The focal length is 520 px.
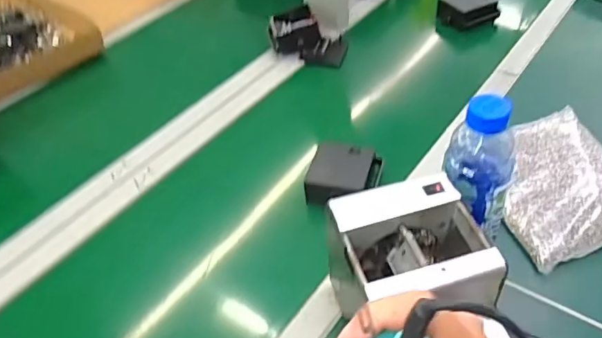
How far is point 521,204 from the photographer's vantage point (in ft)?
2.06

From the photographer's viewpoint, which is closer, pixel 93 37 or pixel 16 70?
pixel 16 70

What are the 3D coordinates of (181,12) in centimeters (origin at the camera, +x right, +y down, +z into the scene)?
(-26.2, -34.3, 116.7)

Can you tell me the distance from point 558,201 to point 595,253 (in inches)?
2.85

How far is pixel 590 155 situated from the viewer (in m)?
0.65

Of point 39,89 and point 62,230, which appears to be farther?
point 39,89

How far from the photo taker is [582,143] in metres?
0.67

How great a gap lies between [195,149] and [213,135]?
1.64 inches

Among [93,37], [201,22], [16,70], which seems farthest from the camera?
[201,22]

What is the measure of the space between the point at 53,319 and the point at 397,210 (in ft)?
1.97

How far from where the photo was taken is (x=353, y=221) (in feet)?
1.54

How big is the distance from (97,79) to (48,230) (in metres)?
0.42

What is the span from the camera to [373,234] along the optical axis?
47.7 centimetres

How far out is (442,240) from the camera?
20.17 inches

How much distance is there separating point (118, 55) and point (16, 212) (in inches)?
14.54

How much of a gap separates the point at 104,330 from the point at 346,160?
670 millimetres

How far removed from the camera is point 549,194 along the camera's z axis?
24.66 inches

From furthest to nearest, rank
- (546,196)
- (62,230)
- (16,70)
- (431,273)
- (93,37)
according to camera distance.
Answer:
1. (93,37)
2. (16,70)
3. (62,230)
4. (546,196)
5. (431,273)

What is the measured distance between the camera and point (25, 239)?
67.6 centimetres

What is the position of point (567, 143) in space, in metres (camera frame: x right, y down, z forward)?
(0.351, -0.033, 0.664)

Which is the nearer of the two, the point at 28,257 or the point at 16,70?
the point at 28,257

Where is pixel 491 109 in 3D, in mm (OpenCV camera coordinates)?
(179, -55, 477)

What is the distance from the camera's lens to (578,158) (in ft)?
2.11
